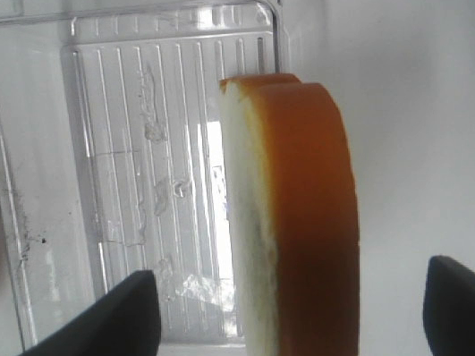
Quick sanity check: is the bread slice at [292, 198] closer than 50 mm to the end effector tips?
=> yes
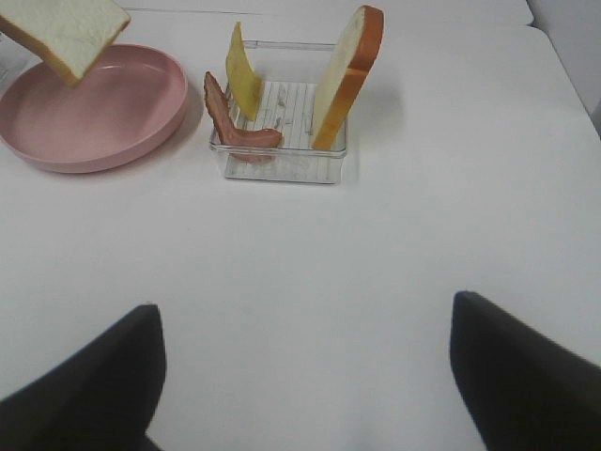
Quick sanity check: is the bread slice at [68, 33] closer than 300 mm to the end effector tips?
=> no
